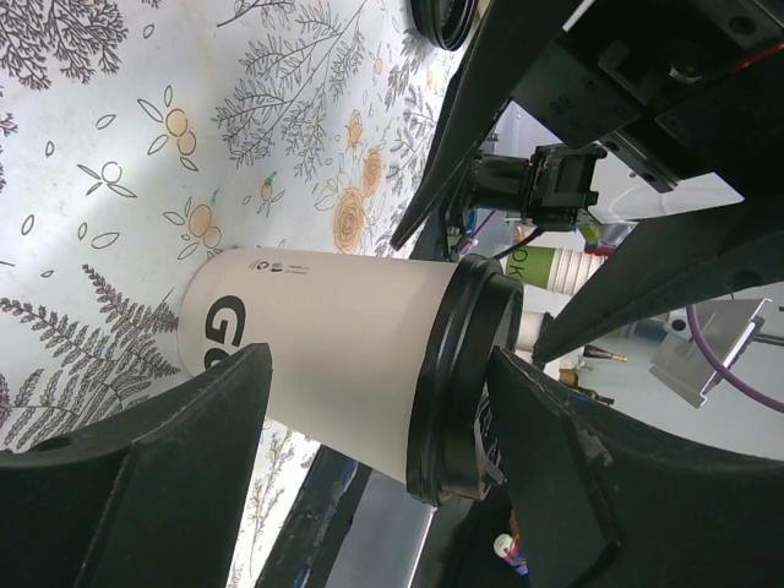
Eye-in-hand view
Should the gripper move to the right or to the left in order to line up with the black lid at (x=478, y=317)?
right

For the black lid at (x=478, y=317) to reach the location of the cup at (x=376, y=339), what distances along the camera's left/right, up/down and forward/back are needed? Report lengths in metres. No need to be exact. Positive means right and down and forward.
-0.03, 0.01, 0.00

